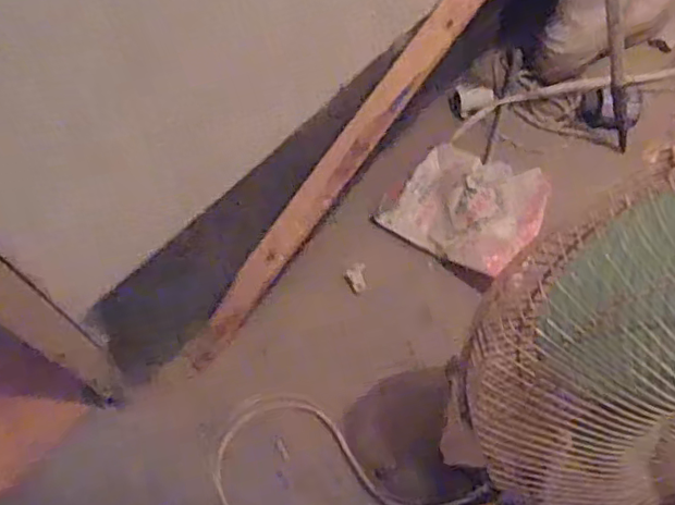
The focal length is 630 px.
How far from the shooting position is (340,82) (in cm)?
74.7

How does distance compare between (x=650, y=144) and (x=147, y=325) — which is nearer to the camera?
(x=147, y=325)

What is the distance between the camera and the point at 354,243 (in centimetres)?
87.6

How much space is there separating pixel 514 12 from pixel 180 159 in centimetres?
61.7

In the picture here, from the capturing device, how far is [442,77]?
0.98 meters

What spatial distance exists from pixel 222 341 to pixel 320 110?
0.32 metres

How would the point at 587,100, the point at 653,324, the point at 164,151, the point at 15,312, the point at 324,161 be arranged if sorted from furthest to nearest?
the point at 587,100, the point at 324,161, the point at 164,151, the point at 15,312, the point at 653,324

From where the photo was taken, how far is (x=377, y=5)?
28.84 inches

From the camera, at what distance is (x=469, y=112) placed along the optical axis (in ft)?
3.14

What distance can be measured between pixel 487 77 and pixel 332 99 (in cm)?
34.8

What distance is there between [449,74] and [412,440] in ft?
1.83

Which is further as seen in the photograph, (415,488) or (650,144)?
(650,144)

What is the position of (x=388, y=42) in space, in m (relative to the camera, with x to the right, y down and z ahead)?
(0.062, -0.255, 0.762)

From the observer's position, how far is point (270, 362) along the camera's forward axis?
0.86 meters

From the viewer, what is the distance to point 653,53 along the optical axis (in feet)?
3.33

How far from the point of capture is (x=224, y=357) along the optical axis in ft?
2.71

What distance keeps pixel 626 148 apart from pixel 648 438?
626 millimetres

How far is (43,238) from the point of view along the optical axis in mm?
528

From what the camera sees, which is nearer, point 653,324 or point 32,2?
point 653,324

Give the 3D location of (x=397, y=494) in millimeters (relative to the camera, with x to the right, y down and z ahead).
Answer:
(71, 283, 731)

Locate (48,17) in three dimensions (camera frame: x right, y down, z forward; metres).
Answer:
(-0.226, -0.183, 0.489)

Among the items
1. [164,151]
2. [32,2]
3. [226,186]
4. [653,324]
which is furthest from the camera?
[226,186]

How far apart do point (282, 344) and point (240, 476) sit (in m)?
0.19
